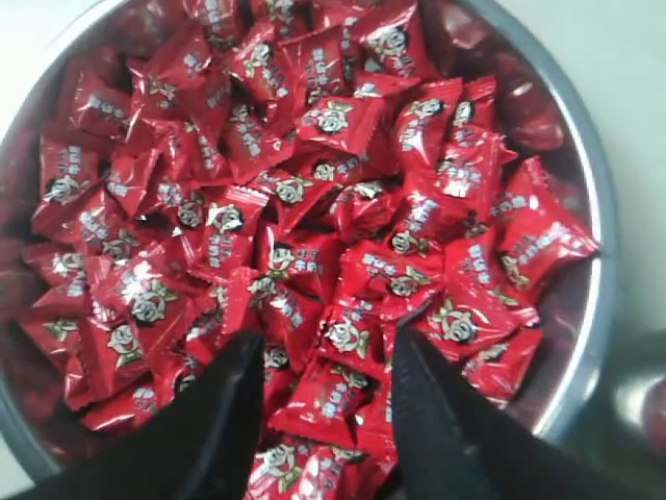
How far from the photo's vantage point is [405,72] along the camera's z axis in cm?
21.7

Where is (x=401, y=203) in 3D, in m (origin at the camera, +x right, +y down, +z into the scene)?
(0.027, -0.010, 0.201)

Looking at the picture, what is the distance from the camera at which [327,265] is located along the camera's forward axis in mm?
202

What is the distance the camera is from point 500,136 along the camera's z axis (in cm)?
19.8

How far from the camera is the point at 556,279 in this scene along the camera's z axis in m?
0.18

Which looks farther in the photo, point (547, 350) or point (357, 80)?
point (357, 80)

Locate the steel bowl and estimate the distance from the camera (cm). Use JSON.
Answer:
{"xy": [597, 207], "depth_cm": 17.3}

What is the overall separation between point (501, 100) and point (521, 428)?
15.9 cm

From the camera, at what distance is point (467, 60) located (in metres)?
0.21

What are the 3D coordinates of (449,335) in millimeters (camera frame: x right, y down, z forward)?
(42, 39, 185)

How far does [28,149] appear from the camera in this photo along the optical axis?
8.18 inches

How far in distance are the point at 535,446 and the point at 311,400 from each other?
11.7cm

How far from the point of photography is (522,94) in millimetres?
198

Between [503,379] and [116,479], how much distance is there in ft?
0.45

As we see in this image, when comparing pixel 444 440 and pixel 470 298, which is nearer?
pixel 444 440

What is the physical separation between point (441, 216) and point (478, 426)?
124 mm

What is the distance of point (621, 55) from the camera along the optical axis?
0.23 meters

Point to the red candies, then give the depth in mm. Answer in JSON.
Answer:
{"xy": [311, 207], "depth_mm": 206}

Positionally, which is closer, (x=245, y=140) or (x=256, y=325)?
(x=256, y=325)
